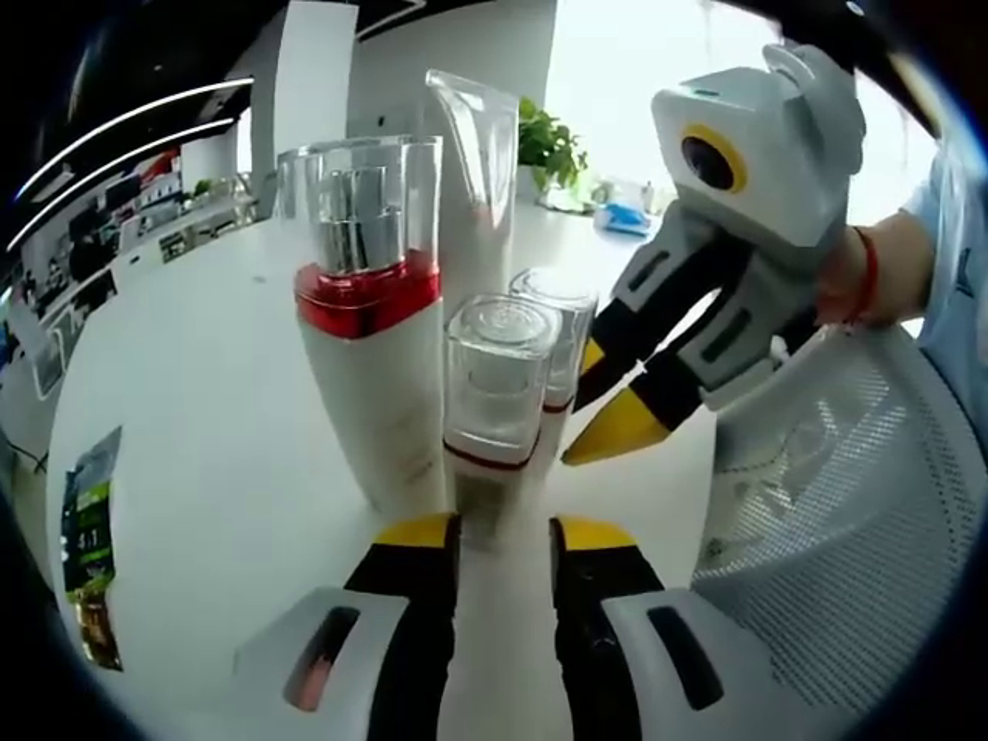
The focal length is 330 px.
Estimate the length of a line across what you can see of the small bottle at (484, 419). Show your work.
Real size ≈ 2.7 cm
Endpoints: (444, 412), (538, 430)
Size in the image = √((538 − 444)² + (430 − 412)²) = 96 px
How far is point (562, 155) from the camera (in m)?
0.91
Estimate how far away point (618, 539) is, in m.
0.08
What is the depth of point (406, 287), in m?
0.08
